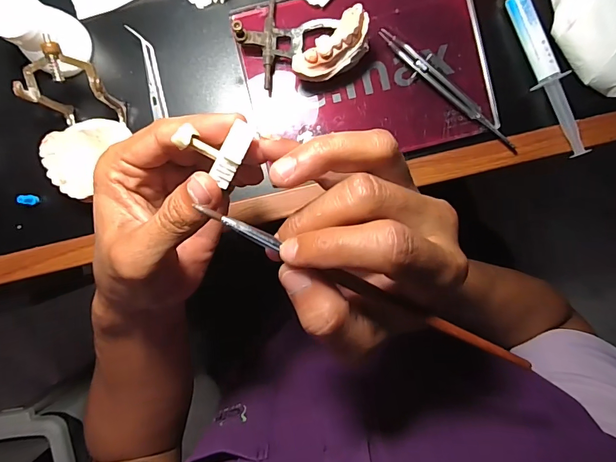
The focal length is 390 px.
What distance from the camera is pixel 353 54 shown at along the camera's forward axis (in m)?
0.295

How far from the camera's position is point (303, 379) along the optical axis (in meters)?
0.374

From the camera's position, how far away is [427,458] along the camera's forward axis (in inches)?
9.24

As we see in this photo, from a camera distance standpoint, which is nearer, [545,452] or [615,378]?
[545,452]

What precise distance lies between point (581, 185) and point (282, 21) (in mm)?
1195

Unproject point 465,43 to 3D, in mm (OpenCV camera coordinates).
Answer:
(132, -158, 325)

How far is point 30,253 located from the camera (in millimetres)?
337

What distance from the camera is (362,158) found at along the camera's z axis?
0.532 ft

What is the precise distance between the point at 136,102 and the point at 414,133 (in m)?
0.243

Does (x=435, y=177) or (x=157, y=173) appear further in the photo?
(x=435, y=177)

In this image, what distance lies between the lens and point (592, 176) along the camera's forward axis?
3.725 ft

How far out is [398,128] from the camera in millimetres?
325

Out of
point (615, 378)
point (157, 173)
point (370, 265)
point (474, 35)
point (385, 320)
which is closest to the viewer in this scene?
point (370, 265)

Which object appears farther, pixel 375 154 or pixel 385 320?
pixel 385 320

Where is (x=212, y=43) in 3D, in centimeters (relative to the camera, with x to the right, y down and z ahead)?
(-8.3, -16.3, 33.7)

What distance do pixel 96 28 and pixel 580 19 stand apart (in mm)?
392

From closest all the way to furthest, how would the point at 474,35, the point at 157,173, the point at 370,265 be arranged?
the point at 370,265 < the point at 157,173 < the point at 474,35

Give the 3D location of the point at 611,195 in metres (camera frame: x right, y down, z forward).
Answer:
(0.865, -0.101, 1.105)

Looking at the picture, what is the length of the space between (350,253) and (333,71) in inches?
7.90

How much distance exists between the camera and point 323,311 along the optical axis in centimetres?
16.8

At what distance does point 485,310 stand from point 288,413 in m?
0.180

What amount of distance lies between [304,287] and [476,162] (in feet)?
0.761

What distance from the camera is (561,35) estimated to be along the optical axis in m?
0.306
